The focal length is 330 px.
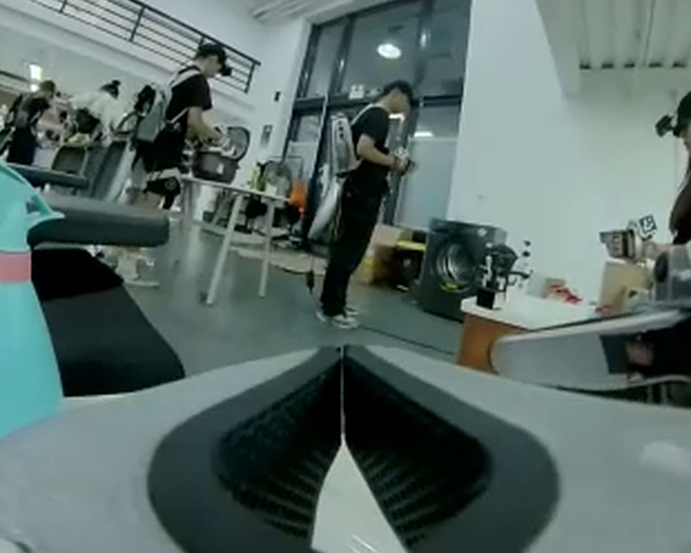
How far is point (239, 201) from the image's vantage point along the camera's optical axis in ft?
6.40

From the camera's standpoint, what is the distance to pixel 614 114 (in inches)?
96.58

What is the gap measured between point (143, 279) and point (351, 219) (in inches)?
56.68

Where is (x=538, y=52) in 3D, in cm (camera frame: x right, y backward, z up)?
(211.1, -275.1, 227.5)

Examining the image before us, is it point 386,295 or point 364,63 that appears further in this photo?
point 364,63

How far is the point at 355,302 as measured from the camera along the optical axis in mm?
2919

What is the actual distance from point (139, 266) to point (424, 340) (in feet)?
6.80

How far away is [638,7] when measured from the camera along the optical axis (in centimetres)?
145.7

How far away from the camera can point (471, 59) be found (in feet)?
10.51

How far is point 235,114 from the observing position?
528.0cm

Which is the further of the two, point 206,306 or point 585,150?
point 585,150

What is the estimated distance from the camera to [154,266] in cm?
242.5

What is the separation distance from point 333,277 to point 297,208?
312.9 cm

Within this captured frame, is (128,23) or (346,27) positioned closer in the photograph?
(128,23)

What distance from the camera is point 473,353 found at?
3.614 ft

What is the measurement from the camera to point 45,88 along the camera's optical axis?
8.950 feet

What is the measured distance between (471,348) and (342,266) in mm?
1256

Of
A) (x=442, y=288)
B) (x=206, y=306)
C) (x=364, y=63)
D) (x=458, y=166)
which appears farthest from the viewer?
(x=364, y=63)

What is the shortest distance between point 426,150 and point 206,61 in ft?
9.60

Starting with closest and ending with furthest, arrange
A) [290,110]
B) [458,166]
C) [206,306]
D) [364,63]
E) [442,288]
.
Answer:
[206,306] → [442,288] → [458,166] → [364,63] → [290,110]

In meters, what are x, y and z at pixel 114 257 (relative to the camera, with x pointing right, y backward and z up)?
(-1.487, -1.963, 0.056)

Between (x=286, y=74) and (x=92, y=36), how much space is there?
312.7 centimetres

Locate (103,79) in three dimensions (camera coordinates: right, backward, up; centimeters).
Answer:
(-350.5, -360.2, 258.9)
